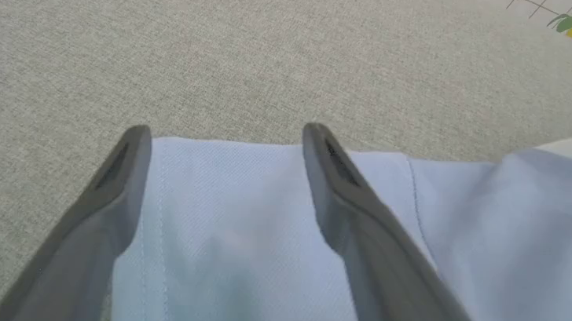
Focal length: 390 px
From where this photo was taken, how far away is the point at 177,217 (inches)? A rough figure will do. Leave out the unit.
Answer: 6
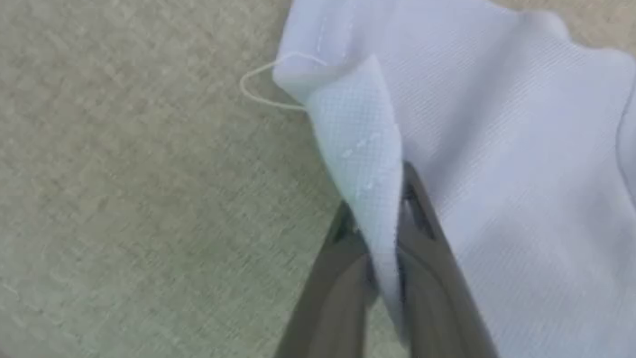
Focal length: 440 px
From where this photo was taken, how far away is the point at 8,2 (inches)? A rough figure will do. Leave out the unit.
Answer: 5
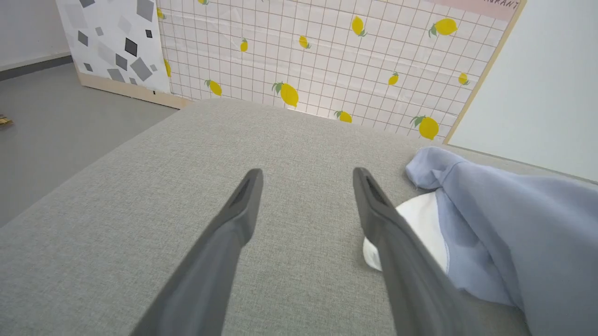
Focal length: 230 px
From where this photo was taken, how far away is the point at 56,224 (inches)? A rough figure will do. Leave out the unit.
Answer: 8
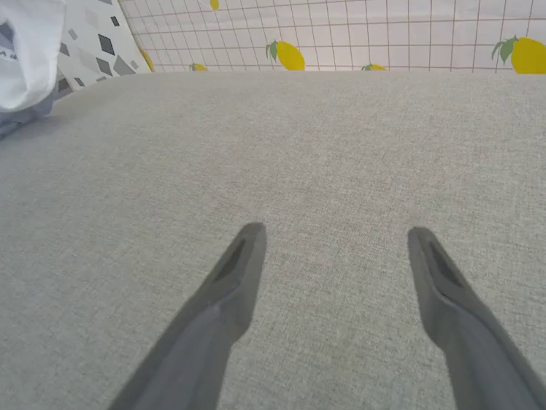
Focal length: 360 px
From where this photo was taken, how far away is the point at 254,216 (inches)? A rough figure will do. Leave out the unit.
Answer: 9
